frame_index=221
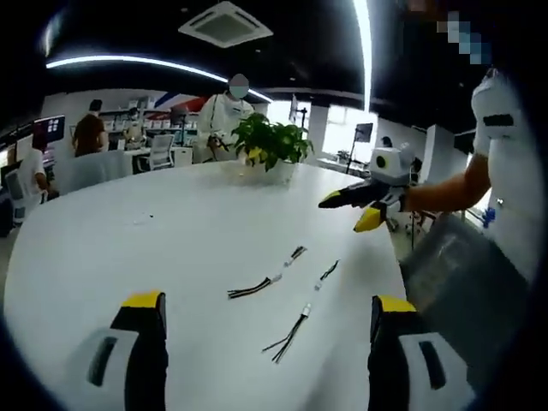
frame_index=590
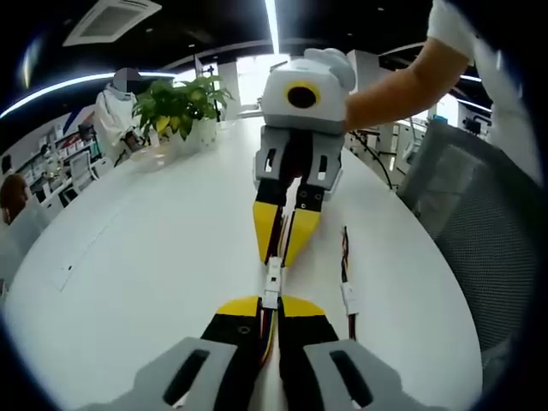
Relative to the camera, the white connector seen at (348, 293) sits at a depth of 14.1 centimeters.
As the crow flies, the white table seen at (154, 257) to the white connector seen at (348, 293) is 22.5 centimeters.
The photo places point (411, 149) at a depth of 115.6 centimeters.
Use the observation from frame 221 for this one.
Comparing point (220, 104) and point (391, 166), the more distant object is point (220, 104).
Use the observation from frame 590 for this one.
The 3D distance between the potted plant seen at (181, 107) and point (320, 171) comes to 55.3 centimeters.
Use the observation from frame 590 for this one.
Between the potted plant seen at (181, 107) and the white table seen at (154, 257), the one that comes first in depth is the white table.
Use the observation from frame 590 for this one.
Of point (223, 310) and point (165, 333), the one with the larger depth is point (165, 333).
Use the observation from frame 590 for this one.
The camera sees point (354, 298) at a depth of 13.6 centimeters.
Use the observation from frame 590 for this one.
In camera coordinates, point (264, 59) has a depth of 362.1 centimeters.
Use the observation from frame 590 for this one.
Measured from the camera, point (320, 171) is 15.1 centimeters away.
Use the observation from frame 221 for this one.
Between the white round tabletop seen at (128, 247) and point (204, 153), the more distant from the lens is point (204, 153).
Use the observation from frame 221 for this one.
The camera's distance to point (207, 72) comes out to 354.7 centimeters.
